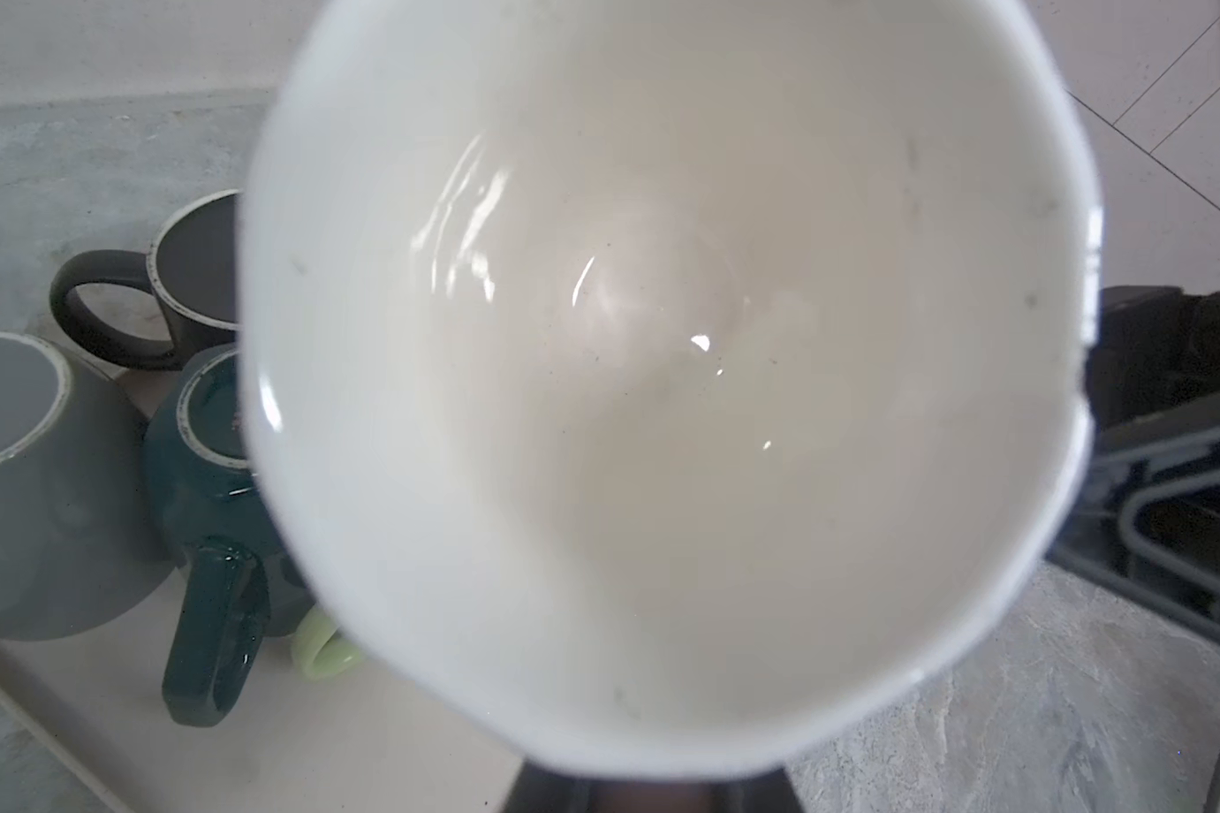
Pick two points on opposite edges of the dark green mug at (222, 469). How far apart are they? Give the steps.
Real size ≈ 12.1 cm
Edge pixels: (213, 348), (241, 689)
Size in pixels = √((241 − 213)² + (689 − 348)²) = 342 px
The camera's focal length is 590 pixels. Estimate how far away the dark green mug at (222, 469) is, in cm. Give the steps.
Distance from the camera = focal length × real size ÷ size in pixels = 590 × 12.1 ÷ 342 = 20.9 cm
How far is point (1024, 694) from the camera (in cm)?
36.6
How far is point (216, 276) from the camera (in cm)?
24.2
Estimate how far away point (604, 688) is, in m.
0.065
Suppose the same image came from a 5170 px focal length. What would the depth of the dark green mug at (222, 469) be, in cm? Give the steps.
Distance from the camera = focal length × real size ÷ size in pixels = 5170 × 12.1 ÷ 342 = 182.9 cm
